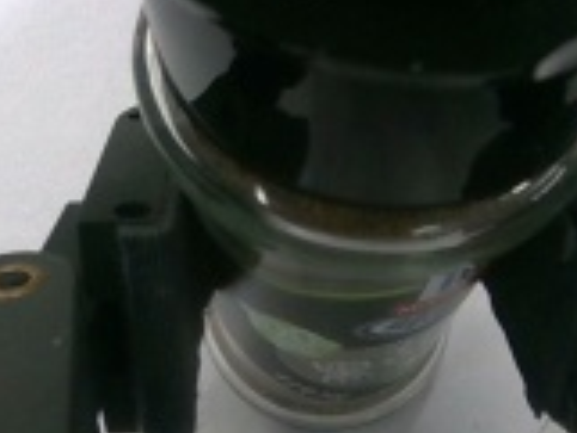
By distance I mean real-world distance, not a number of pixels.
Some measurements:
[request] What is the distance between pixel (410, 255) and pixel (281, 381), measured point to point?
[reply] Approx. 49 mm.
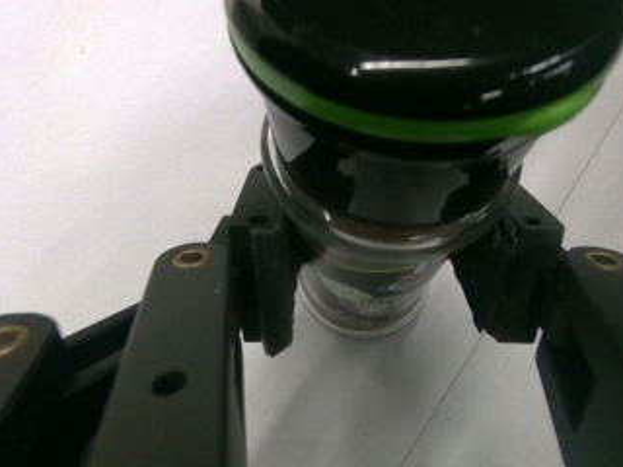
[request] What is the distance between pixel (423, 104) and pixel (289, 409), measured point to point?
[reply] Approx. 111 mm.
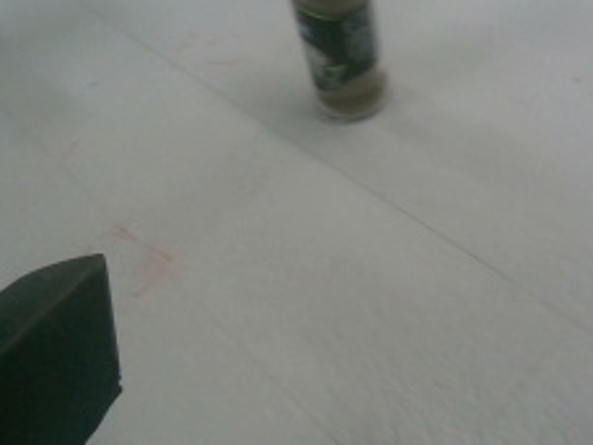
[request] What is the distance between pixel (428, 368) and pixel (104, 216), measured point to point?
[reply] Approx. 180 mm.
